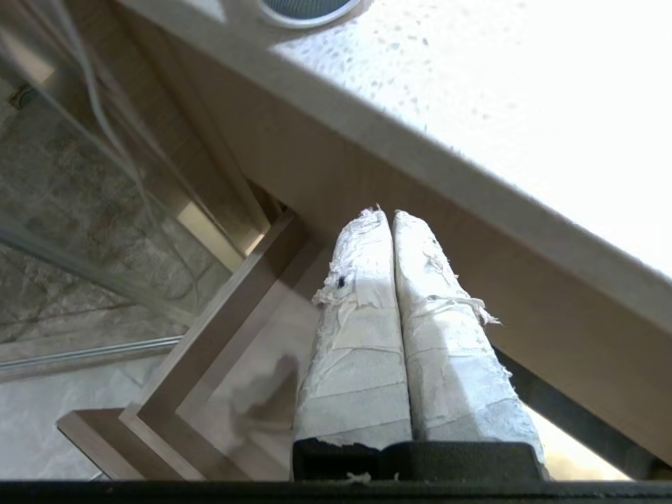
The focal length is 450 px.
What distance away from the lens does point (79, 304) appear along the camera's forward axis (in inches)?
41.26

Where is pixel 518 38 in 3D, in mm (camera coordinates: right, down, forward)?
(89, -104, 218)

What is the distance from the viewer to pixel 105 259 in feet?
3.55

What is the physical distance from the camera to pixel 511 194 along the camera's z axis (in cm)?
19.8

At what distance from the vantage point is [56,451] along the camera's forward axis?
969 mm

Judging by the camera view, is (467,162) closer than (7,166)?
Yes

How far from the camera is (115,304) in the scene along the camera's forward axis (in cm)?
104.1

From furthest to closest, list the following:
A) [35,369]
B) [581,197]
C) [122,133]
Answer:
[35,369] → [122,133] → [581,197]

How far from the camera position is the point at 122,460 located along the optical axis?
20.94 inches

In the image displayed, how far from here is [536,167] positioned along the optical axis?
19.6cm

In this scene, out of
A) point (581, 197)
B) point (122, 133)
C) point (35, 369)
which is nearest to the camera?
point (581, 197)

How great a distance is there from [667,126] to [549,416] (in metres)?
0.64

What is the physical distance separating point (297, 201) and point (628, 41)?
14.66 inches

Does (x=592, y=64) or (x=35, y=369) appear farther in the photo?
(x=35, y=369)

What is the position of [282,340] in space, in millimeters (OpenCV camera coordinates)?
(-88, 145, 748)

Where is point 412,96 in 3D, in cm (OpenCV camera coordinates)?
(3.6, -7.2, 21.2)

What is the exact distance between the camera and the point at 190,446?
0.65 metres

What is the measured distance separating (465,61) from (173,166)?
43.0cm

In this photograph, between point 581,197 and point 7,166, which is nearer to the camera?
point 581,197

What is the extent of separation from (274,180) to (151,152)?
0.15 metres

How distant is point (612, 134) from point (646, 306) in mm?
80

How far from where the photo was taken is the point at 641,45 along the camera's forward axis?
0.21m

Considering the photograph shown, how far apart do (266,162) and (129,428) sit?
16.08 inches
